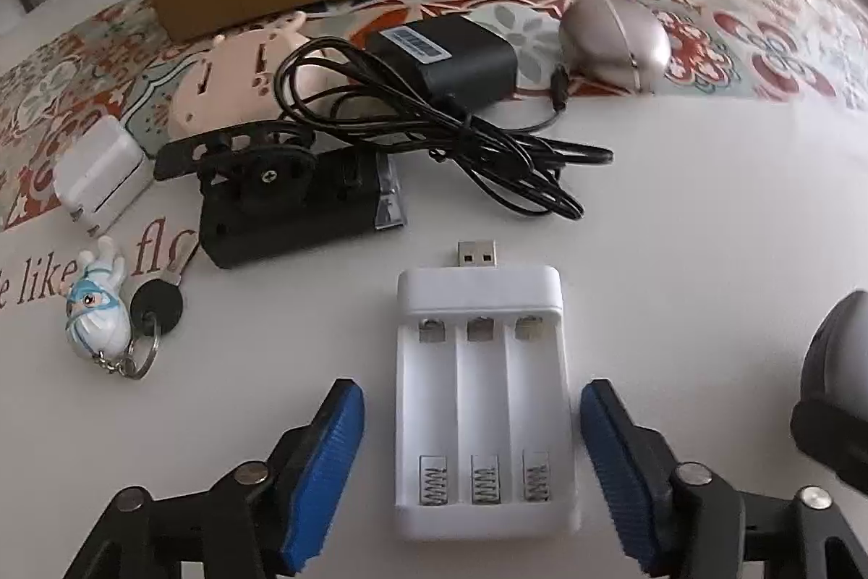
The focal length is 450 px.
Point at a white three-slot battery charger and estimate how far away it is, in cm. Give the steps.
Location: (484, 399)
Opposite edges: (395, 398), (570, 396)
Apparent size = sqrt((570 - 395)^2 + (398 - 396)^2) = 175 px
Physical size ≈ 4.8 cm
Distance from the camera = focal length * physical size / apparent size = 450 * 4.8 / 175 = 12.3 cm
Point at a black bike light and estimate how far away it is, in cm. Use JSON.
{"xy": [291, 200], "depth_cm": 12.8}
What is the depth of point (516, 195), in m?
0.155
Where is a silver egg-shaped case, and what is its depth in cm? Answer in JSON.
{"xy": [617, 41], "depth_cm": 16.6}
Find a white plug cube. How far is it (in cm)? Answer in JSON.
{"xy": [100, 171], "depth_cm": 13.4}
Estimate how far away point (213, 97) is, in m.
0.139
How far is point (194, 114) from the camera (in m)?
0.137
